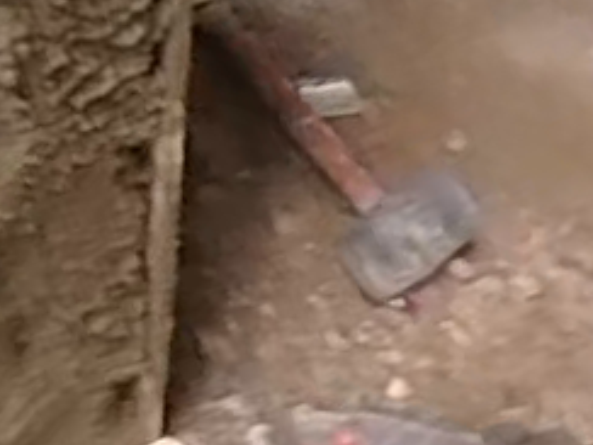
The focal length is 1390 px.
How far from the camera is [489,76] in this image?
116.2 centimetres

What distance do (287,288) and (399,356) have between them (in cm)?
9.3

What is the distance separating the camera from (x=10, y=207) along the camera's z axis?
0.57 metres

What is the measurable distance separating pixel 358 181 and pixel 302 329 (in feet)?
0.41

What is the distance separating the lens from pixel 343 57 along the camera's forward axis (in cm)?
115.4

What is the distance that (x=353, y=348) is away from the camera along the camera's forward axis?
3.168ft

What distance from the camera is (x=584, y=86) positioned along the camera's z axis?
1162mm

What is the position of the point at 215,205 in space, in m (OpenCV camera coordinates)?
(-0.061, -0.013, 1.039)

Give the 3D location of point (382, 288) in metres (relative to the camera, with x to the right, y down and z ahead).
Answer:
(0.058, 0.044, 0.963)

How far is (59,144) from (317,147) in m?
0.48

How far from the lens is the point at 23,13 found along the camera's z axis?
49.9 centimetres

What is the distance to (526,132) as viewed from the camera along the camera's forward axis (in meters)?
1.12

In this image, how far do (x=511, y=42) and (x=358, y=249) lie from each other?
1.035 feet

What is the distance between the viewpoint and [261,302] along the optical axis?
3.222ft

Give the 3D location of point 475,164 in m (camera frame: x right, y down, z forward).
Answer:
(0.138, -0.046, 1.100)

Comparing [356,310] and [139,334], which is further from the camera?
[356,310]

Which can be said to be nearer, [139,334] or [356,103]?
[139,334]

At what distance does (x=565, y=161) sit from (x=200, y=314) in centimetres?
32.9

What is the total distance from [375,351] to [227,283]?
11.3cm

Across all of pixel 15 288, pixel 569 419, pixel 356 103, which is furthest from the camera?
pixel 356 103

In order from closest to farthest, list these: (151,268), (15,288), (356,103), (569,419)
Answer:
(15,288) < (151,268) < (569,419) < (356,103)

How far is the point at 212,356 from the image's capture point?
937mm

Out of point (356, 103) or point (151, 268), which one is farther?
point (356, 103)
